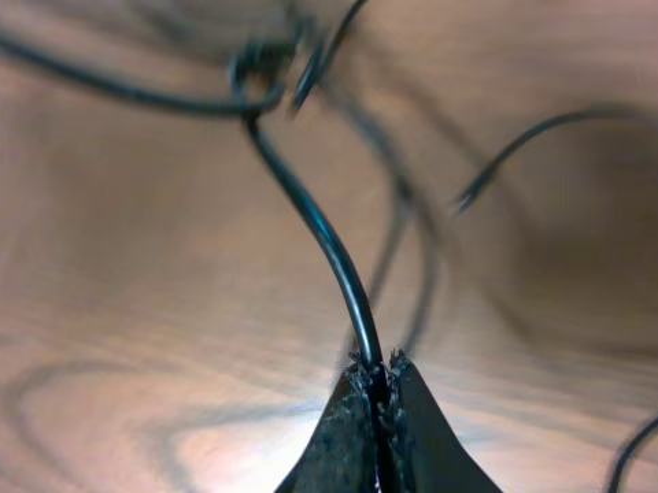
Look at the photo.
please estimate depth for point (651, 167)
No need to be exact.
0.23 m
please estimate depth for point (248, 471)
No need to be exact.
0.25 m
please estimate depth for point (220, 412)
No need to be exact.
0.26 m
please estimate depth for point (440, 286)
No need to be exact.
0.25 m
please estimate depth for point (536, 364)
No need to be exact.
0.22 m
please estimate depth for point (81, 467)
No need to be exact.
0.27 m
